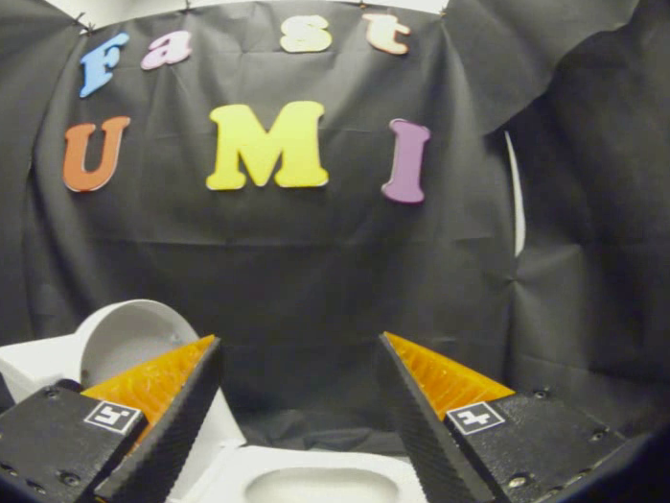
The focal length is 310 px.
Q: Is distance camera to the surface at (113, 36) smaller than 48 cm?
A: No.
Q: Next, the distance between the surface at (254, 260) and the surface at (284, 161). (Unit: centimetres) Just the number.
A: 38.3
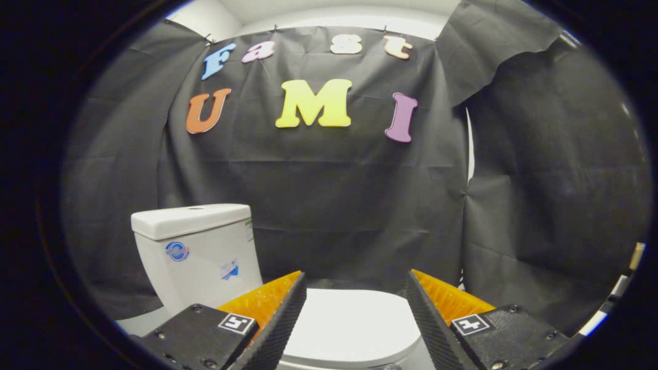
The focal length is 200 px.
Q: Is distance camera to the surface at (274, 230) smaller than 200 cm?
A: Yes.
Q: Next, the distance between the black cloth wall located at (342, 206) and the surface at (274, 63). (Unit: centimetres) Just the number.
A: 113.4
